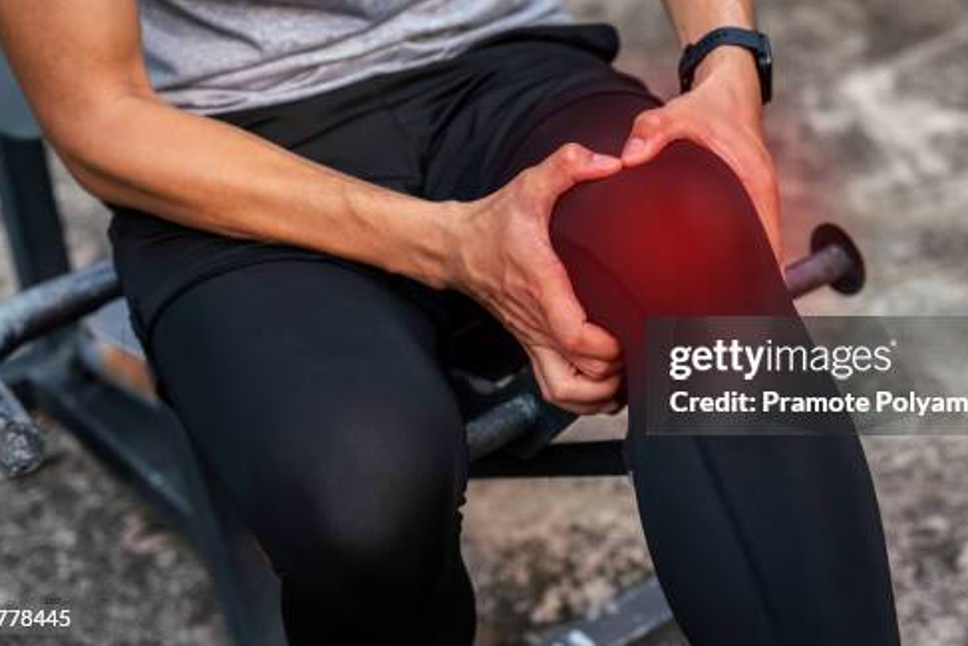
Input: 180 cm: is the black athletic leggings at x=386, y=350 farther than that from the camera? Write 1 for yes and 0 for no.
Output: 0
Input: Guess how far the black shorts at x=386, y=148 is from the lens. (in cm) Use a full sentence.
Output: The estimated depth of the black shorts at x=386, y=148 from the camera is 150.1 cm.
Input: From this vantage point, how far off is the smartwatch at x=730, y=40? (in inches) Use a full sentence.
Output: Along the camera's viewing axis, the smartwatch at x=730, y=40 is 59.3 in out.
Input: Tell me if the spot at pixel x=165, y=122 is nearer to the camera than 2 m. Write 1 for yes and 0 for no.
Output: 1
